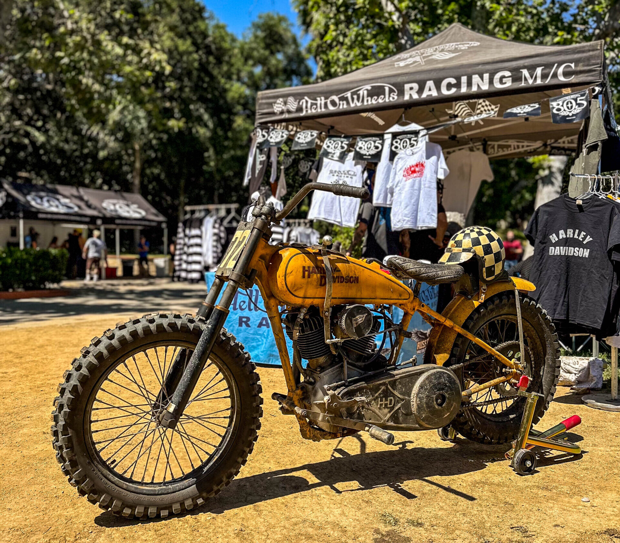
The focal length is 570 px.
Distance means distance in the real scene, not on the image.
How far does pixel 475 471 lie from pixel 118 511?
86.0 inches

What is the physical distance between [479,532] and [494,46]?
594cm

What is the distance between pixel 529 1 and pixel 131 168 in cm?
2572

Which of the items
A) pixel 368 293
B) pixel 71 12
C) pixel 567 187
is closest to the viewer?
pixel 368 293

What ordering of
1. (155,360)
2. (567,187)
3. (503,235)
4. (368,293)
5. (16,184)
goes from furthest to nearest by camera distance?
(503,235) > (16,184) > (567,187) > (155,360) > (368,293)

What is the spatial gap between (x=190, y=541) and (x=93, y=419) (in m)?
1.97

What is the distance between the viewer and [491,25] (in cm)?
1393

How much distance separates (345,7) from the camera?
13969 millimetres

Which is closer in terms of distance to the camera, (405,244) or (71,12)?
(405,244)

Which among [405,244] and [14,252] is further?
[14,252]

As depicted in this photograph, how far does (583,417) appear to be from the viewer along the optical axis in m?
4.93

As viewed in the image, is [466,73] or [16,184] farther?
[16,184]

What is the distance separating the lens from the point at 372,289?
3396 millimetres

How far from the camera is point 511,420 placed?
4047mm

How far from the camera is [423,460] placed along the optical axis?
12.7ft

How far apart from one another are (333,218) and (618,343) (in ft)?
12.5

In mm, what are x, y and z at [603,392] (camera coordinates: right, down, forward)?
(2964, 1220, 5773)

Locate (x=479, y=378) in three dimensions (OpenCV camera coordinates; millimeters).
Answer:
(1173, 738, 3959)

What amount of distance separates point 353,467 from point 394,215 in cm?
395

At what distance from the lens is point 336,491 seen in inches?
129

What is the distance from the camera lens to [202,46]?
3403cm

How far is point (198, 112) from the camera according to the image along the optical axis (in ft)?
109

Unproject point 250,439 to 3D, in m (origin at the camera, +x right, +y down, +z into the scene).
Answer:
(-0.32, 0.92, 3.11)
